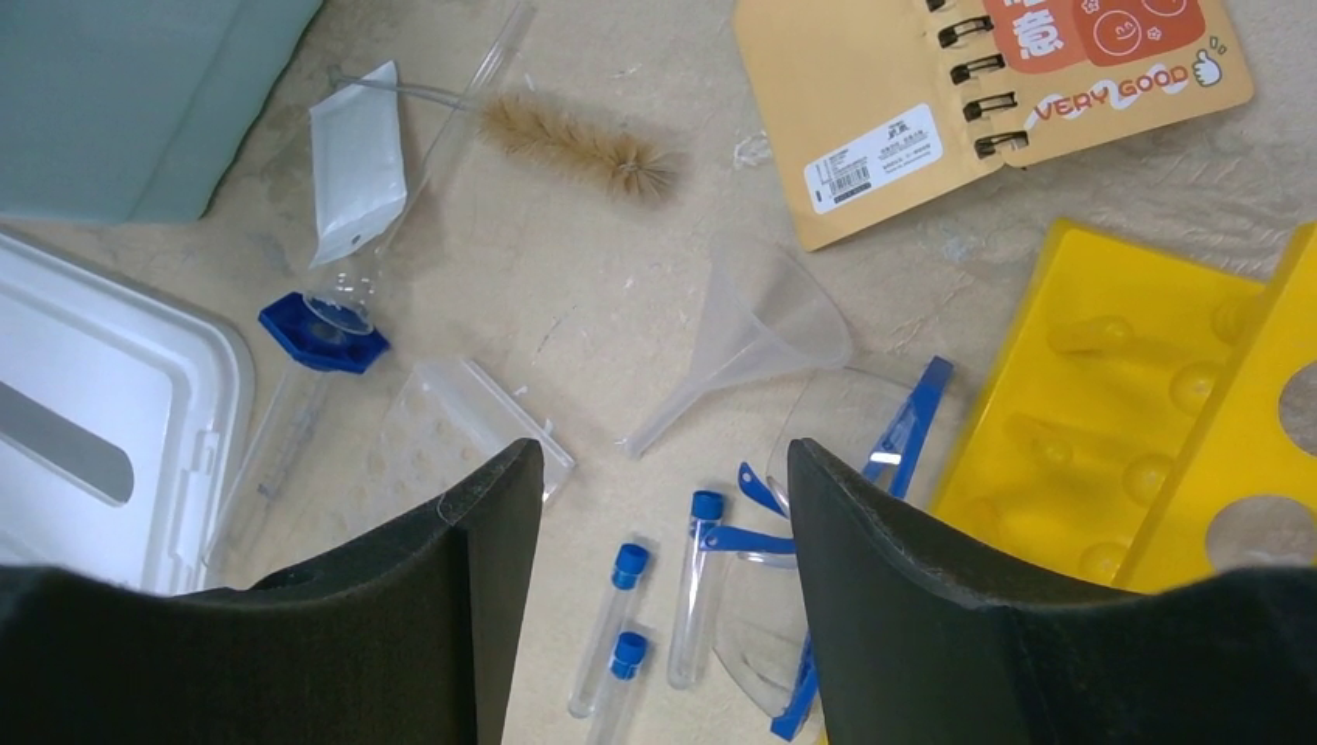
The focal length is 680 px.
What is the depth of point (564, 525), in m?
0.307
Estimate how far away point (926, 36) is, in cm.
21.8
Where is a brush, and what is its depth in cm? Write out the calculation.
Location: (611, 159)
Endpoints: (495, 145), (517, 91)
Apparent size = √((517 − 495)² + (145 − 91)²) = 58 px
True size ≈ 2.6 cm
Distance = focal length × true size / apparent size = 680 × 2.6 / 58 = 30.5 cm
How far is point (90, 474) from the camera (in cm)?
40.8
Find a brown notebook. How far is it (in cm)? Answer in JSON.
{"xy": [921, 92], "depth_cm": 22.3}
